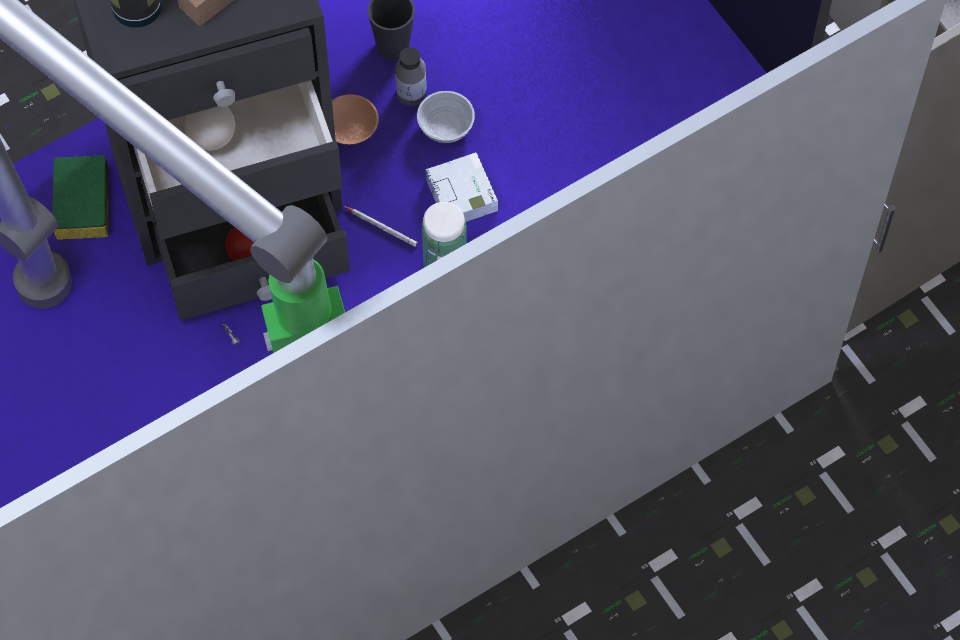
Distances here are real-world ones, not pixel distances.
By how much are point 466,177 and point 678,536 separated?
2.593 ft

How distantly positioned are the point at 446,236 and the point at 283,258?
25.74 inches

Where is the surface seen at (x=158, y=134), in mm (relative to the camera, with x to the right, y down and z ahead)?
(-358, -207, 2839)

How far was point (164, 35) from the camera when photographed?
316.0 centimetres

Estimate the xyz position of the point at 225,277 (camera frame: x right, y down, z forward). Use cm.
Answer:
(-34.6, -5.8, 346.5)

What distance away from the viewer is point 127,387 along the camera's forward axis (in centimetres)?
350.5

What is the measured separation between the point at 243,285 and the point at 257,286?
0.078 feet

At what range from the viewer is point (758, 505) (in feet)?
13.45

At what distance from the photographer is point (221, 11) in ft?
10.42

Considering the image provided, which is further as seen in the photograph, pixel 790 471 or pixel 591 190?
pixel 790 471

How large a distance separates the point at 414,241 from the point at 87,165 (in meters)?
0.48

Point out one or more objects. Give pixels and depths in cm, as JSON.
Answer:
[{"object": "bowl", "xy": [353, 119], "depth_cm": 368.8}, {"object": "pen", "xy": [382, 226], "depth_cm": 360.8}]

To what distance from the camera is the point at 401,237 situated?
3601 mm

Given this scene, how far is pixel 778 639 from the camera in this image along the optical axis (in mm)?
3999

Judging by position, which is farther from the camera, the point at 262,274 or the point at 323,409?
the point at 262,274

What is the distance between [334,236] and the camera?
3472 millimetres

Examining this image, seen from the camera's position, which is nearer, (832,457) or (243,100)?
(243,100)

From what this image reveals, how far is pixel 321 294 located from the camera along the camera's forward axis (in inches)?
115.13
